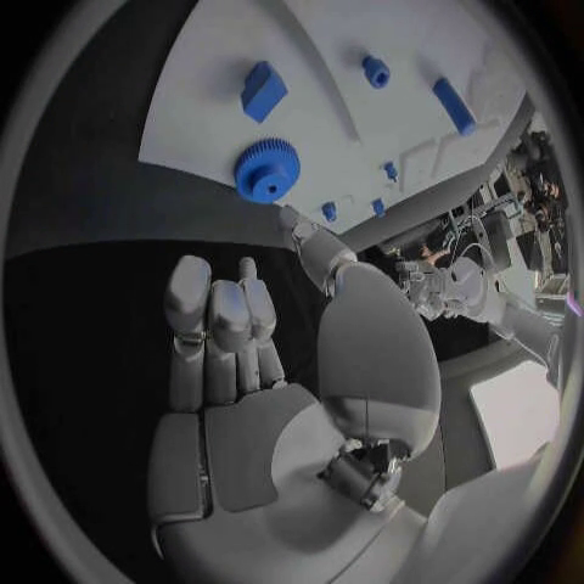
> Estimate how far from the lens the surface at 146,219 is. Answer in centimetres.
Maybe 13.2 cm.
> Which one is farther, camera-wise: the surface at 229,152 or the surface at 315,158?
The surface at 315,158 is further.
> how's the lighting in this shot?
fairly dim, with dark edges
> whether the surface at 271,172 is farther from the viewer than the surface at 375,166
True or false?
False.
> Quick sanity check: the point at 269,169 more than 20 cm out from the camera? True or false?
False.
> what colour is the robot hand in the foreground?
it's grey, with some darker bits around the joints.
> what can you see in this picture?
a grey robot hand, several blue parts on a pale surface, and another robot arm with some clutter off to the right.
